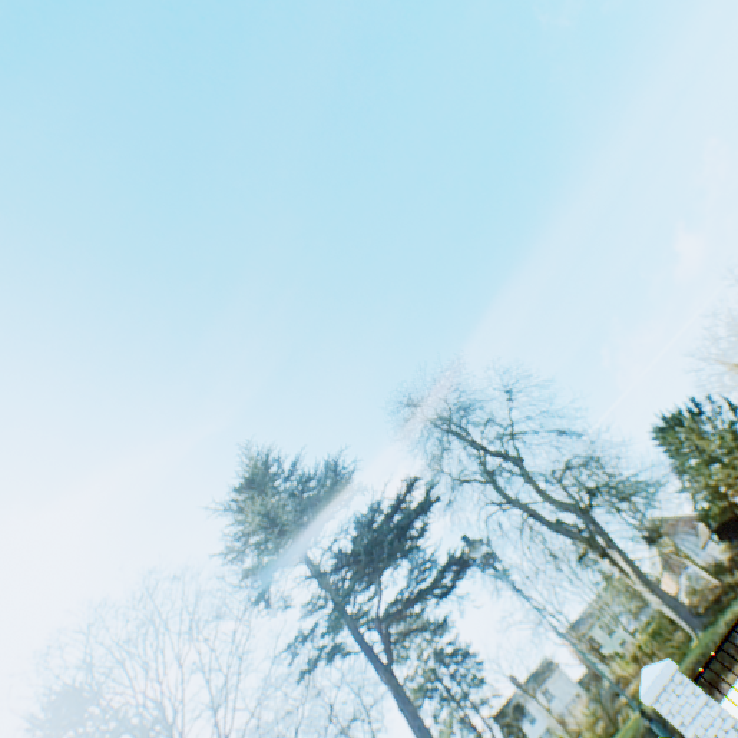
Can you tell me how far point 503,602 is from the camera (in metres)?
60.3

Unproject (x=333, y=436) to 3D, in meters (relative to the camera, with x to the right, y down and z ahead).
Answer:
(-5.52, 10.12, 69.45)

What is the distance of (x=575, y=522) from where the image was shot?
60.3 m

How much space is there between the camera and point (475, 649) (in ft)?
193

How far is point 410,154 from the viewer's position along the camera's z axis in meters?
63.4

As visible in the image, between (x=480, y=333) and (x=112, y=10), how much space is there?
6189 cm

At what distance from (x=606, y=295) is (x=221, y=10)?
199ft

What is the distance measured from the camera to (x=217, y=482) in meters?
66.8

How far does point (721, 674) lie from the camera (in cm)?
4958

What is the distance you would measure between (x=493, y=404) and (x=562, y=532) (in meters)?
18.3

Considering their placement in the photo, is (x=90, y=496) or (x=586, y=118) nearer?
(x=586, y=118)

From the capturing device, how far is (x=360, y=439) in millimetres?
69361

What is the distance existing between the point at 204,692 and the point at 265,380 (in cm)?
4086

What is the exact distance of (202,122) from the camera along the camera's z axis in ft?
200

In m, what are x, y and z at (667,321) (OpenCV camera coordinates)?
(36.23, -5.83, 57.19)

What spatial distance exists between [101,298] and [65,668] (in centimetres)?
4685

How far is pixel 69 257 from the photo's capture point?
61007 mm

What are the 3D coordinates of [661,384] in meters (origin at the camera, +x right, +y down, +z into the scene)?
(35.77, 1.86, 57.71)

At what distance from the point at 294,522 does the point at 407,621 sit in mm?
20144

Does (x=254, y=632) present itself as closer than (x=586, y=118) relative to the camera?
No

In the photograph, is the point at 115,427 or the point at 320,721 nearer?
the point at 320,721
